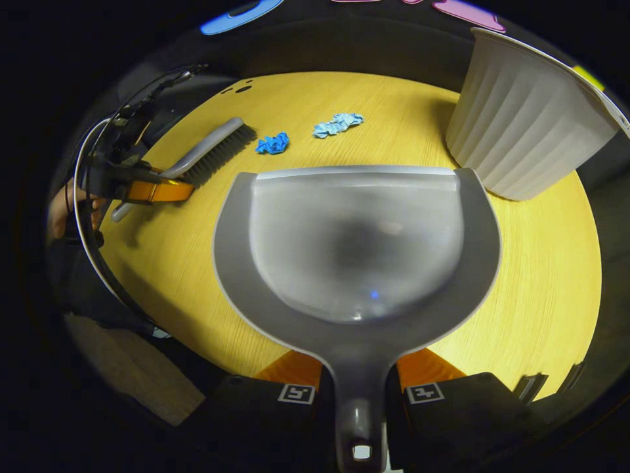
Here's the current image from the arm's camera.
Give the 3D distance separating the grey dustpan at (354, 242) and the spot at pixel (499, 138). 192mm
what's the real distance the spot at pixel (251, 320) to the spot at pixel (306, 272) 64mm
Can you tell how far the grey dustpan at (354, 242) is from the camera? 164mm
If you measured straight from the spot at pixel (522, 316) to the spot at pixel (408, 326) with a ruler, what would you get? 174mm
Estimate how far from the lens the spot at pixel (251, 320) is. 115mm
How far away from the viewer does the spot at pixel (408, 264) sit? 149mm
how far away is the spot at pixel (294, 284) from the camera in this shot 161mm
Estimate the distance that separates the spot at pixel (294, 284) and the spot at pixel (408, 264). 92mm
